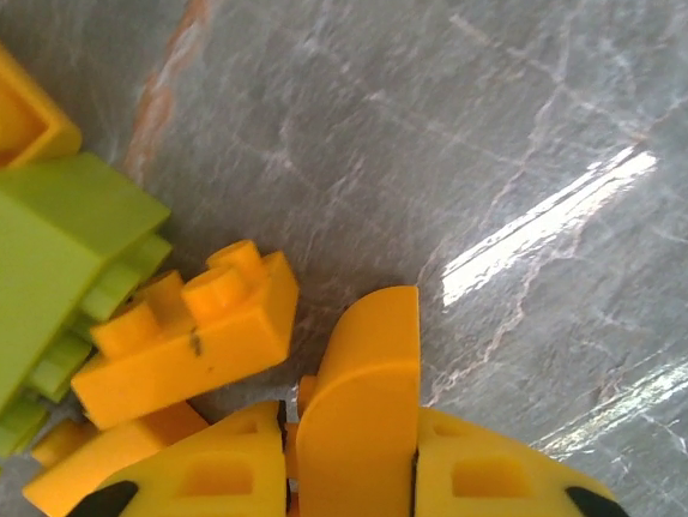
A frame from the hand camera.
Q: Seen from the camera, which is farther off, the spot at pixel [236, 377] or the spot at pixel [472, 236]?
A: the spot at pixel [472, 236]
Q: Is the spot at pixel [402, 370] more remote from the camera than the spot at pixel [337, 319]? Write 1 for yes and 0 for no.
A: 0
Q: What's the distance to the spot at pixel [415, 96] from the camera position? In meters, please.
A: 0.088 m
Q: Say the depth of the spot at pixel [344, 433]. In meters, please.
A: 0.075 m
